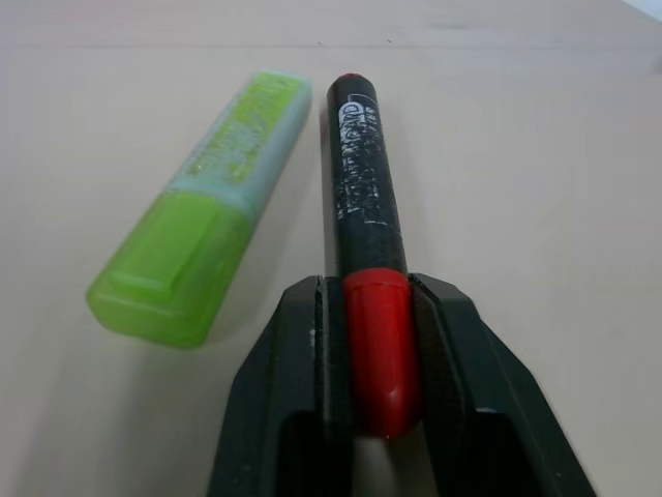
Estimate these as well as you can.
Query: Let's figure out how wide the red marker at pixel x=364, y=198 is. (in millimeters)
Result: 15 millimeters
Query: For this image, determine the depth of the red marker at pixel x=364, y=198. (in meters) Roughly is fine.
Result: 0.11 meters
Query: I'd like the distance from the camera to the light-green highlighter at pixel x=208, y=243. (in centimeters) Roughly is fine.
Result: 10 centimeters
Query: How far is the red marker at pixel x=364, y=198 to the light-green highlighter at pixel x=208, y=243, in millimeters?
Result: 41 millimeters
